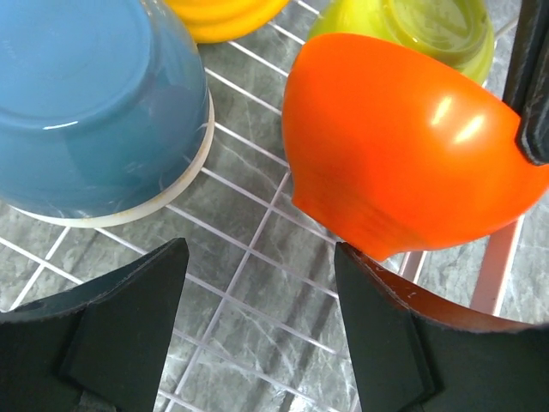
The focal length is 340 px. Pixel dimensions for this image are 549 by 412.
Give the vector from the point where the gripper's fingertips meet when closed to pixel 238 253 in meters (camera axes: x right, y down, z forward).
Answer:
(-0.017, 0.012, 0.072)

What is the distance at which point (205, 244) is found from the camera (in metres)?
0.218

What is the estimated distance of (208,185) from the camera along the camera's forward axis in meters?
0.226

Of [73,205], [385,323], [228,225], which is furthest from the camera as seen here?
[228,225]

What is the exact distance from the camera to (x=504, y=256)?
136 mm

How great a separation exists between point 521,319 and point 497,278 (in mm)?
166

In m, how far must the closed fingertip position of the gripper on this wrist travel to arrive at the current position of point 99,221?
0.076

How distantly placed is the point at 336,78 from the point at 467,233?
0.067 metres

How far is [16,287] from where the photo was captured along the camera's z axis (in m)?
0.191

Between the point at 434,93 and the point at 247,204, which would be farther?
the point at 247,204

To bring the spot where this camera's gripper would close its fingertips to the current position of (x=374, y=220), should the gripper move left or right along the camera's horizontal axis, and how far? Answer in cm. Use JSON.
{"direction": "right", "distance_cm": 4.3}

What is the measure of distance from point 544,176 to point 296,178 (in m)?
0.084

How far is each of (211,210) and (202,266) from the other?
37mm

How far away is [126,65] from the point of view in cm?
12.4

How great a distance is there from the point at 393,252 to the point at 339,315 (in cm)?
10.9

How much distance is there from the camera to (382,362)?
86 millimetres

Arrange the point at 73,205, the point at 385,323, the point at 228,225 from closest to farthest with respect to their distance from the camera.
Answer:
the point at 385,323 < the point at 73,205 < the point at 228,225

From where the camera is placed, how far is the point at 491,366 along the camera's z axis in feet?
0.161

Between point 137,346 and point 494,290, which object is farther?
point 494,290

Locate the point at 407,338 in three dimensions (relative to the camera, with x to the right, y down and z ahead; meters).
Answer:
(0.028, 0.028, 0.070)

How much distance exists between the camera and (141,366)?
0.325 feet

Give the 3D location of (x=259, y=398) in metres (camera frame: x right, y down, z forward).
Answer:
(-0.009, 0.117, 0.206)

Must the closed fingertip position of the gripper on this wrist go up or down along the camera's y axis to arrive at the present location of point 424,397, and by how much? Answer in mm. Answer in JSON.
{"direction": "down", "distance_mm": 21}

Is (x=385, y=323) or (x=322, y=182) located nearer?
(x=385, y=323)

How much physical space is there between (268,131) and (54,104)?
0.148 meters

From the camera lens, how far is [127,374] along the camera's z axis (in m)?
0.090

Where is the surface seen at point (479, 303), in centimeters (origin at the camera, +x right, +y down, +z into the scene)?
(8.5, 3.9, 13.6)
